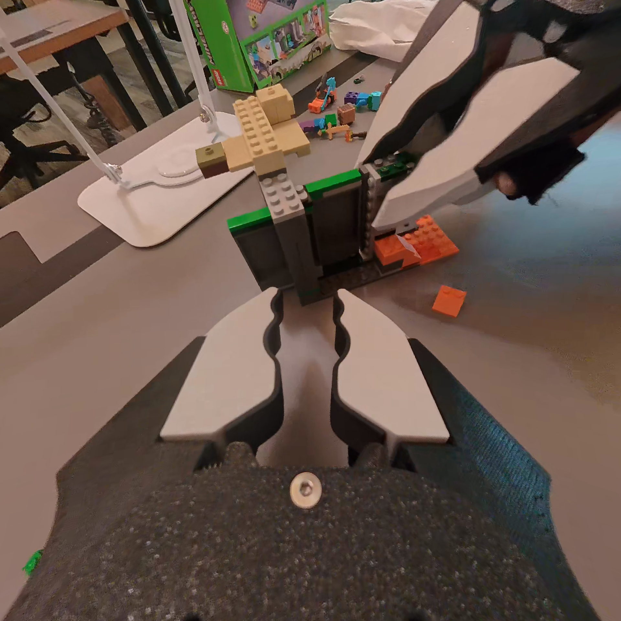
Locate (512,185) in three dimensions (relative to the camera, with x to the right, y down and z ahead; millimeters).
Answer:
(102, -63, 132)

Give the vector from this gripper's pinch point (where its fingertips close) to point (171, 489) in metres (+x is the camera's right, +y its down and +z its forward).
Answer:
(-0.025, 0.043, -0.095)

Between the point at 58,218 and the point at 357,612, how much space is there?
41.9 centimetres

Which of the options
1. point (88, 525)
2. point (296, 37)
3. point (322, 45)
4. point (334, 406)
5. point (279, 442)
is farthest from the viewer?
point (322, 45)

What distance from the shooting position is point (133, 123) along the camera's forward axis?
1481 mm

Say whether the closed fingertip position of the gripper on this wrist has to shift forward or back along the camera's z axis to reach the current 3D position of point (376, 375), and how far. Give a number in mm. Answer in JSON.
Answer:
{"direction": "back", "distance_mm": 65}

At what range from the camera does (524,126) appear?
0.341ft

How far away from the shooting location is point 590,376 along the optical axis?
149 mm

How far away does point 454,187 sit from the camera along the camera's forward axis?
12.3cm

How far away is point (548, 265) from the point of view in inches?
7.39

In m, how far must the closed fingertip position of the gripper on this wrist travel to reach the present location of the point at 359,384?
0.076

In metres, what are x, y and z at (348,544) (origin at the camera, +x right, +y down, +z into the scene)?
(0.006, 0.038, 0.043)

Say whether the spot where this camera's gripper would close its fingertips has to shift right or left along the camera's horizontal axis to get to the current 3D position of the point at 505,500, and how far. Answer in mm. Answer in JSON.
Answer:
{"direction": "right", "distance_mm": 40}

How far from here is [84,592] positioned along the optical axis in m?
0.037

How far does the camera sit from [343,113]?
302mm

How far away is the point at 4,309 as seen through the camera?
23.5cm

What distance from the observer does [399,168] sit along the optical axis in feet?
0.477

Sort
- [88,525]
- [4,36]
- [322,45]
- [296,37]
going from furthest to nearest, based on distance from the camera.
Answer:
1. [322,45]
2. [296,37]
3. [4,36]
4. [88,525]

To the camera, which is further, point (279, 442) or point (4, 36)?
point (4, 36)

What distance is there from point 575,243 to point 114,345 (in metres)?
0.357

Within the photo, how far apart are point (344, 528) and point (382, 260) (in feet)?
0.538

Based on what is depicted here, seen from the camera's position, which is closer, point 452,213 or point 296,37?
point 452,213

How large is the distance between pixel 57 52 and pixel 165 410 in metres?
1.614

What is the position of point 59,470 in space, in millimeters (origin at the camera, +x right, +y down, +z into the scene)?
(-150, 96, 156)

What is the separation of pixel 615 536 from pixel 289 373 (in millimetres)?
171

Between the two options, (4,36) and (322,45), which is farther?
(322,45)
